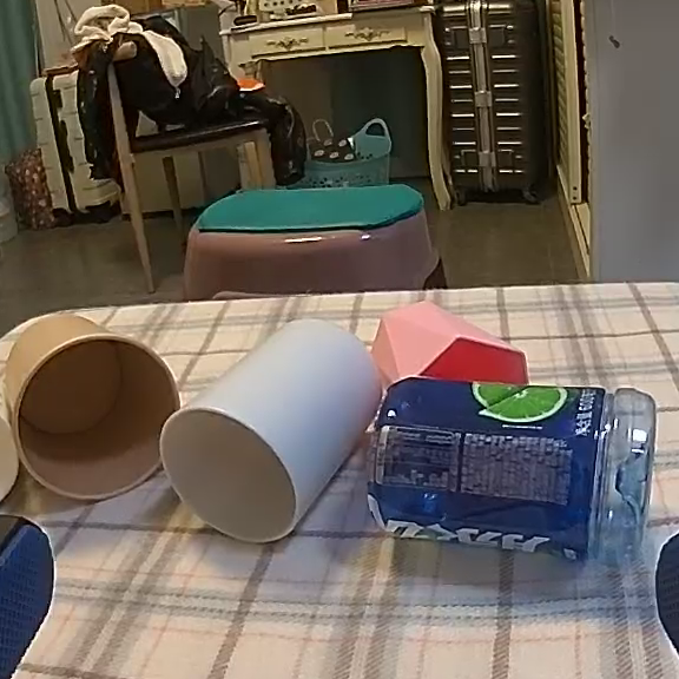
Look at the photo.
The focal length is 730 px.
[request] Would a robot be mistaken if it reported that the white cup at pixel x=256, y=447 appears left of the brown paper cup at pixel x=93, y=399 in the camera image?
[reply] Yes.
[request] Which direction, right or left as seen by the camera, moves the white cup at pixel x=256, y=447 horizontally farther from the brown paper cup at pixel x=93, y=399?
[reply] Right.
